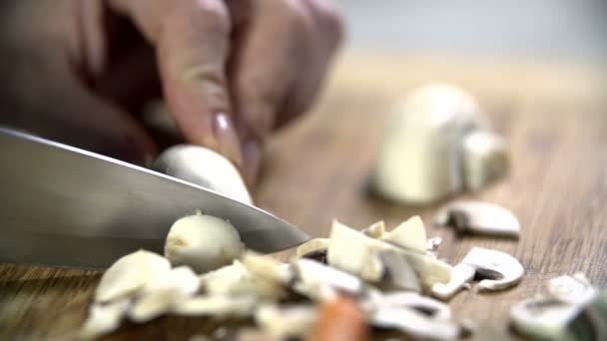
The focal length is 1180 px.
Q: Determine the distance from the whole mushroom in background seen at (437, 148) to the point at (331, 155). Use centimetres. Digits only.
A: 5.5
Q: Tell me the distance between the point at (406, 170) and the point at (605, 220). Use centimetres. Digits only.
A: 6.2
Q: Is the point at (605, 220) more in the foreground than the point at (162, 126)? Reply YES or NO.
A: YES
